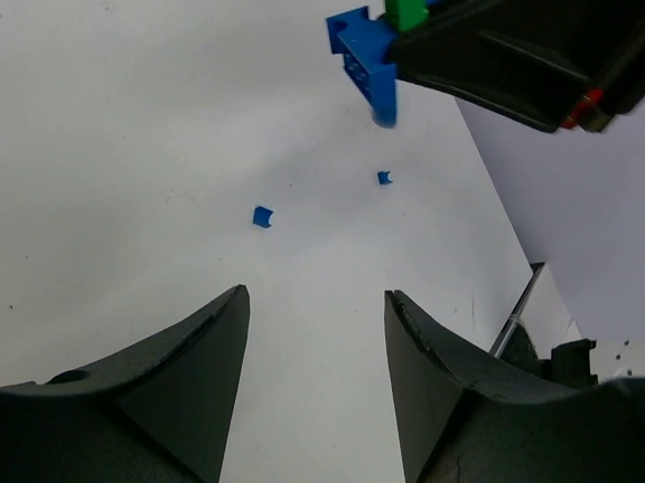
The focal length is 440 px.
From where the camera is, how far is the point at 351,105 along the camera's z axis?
0.553 metres

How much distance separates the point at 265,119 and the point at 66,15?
187 millimetres

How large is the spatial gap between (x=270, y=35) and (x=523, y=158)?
0.497 metres

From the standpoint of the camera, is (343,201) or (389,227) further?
(389,227)

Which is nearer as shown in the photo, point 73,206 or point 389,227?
point 73,206

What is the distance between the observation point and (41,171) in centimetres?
30.8

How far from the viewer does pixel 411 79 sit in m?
0.167

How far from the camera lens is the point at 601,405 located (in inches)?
1.37

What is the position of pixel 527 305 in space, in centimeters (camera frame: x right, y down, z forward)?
(35.1, 11.0, 73.6)

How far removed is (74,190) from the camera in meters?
0.319

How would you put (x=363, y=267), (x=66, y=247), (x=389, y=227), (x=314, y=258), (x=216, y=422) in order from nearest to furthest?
(x=216, y=422) → (x=66, y=247) → (x=314, y=258) → (x=363, y=267) → (x=389, y=227)

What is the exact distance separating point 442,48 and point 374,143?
0.412 metres

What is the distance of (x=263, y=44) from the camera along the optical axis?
478 mm

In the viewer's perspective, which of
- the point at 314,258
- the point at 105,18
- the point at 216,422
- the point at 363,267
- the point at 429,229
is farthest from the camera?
the point at 429,229

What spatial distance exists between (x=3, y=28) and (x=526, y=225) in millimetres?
796

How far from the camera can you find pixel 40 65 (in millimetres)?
324

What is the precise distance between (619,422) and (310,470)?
0.412 metres

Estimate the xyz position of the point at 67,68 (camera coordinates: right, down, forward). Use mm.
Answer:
(-194, -132, 336)

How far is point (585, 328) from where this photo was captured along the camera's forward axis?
0.840 metres

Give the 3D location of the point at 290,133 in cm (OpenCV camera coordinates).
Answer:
(-3.4, -11.6, 47.4)

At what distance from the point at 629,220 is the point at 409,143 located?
40.6 centimetres

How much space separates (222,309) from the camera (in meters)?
0.118

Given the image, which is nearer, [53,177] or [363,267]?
[53,177]
